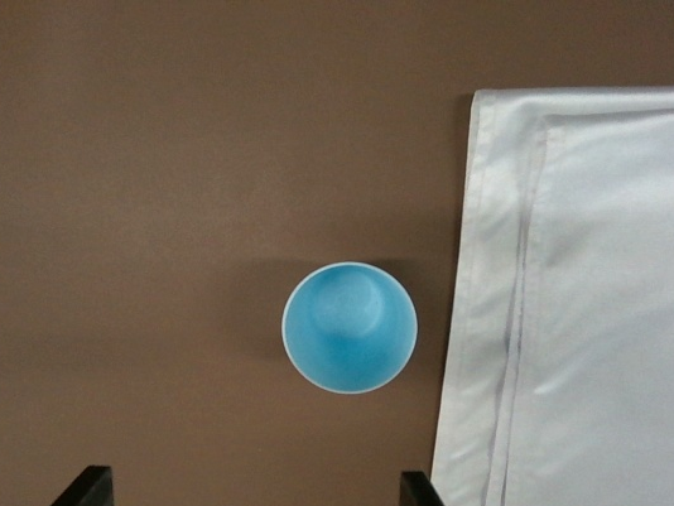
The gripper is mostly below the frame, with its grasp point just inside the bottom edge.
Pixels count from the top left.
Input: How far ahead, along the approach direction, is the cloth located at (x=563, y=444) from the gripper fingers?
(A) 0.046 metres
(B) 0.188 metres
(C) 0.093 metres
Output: B
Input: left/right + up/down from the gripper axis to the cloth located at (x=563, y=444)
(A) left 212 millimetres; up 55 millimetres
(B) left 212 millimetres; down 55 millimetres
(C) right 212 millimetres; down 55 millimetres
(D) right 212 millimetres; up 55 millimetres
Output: C
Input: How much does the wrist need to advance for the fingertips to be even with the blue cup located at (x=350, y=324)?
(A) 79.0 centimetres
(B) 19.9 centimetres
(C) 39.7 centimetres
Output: B
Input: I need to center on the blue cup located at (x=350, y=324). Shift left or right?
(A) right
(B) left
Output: A
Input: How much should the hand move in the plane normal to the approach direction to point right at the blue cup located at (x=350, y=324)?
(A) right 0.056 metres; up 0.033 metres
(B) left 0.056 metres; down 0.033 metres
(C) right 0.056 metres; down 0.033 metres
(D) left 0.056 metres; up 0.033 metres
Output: A
